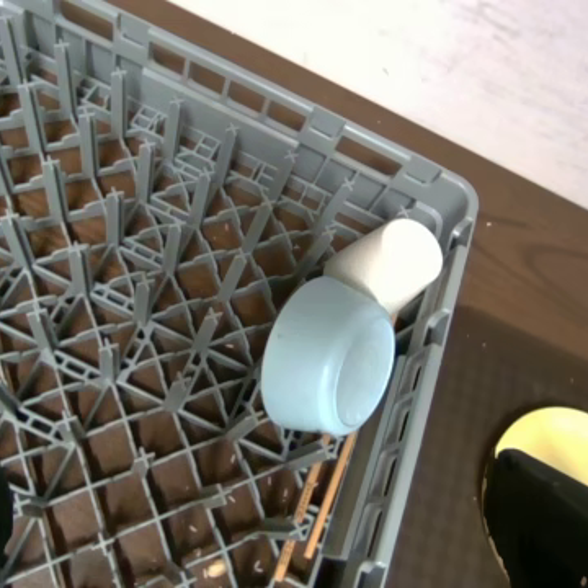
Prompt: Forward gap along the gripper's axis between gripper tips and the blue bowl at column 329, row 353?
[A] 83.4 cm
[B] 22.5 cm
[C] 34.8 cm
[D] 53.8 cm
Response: B

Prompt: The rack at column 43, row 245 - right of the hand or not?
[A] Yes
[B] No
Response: B

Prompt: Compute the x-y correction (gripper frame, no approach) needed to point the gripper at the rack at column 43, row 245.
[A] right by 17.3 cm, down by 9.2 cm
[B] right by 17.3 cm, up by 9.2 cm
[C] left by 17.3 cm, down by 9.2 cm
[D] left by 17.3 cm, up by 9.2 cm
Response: C

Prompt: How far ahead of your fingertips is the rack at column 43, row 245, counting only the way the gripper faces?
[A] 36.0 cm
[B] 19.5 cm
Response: A

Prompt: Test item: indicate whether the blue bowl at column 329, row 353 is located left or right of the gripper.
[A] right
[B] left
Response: A

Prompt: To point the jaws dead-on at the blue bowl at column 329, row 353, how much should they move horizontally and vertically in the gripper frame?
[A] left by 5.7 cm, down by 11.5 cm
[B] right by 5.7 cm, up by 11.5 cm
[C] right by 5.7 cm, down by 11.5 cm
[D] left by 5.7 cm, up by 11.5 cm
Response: C

